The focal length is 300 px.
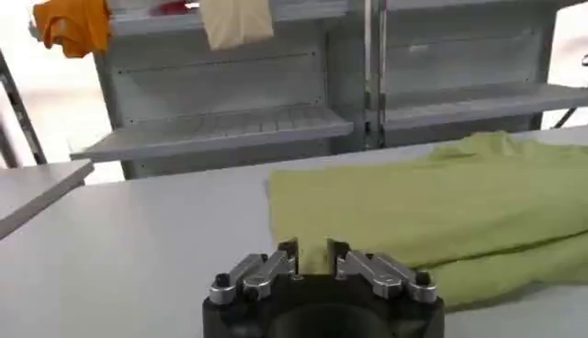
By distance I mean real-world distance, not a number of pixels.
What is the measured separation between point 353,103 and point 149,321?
88.2cm

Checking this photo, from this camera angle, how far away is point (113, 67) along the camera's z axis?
1.199m

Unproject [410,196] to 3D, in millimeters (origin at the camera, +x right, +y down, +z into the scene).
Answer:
(141, 28, 370)

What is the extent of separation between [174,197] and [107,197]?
0.355 feet

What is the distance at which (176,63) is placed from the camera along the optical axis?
4.002 feet

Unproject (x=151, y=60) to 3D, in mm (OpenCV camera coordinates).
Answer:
(-574, -450, 1204)

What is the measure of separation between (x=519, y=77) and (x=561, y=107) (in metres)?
0.402

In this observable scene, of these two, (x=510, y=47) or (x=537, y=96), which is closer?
(x=537, y=96)

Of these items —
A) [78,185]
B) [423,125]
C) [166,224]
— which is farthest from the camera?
[423,125]

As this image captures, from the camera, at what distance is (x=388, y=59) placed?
1306 millimetres

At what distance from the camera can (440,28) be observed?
127.8cm

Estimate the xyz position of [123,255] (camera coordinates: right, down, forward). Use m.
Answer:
(-0.174, 0.084, 0.305)

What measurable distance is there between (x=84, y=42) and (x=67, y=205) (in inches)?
24.04

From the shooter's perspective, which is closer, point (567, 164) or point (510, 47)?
point (567, 164)

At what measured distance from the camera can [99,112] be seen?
1.439 metres

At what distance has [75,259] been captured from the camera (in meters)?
0.307

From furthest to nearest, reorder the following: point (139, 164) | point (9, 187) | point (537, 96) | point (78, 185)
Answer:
point (139, 164) > point (537, 96) > point (78, 185) > point (9, 187)

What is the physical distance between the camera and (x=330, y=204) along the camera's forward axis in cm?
37.0

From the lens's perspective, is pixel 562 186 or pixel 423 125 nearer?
pixel 562 186

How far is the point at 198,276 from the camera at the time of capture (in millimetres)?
269

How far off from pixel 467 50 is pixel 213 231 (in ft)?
4.710

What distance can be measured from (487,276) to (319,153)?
114.7cm

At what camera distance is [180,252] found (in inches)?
11.98
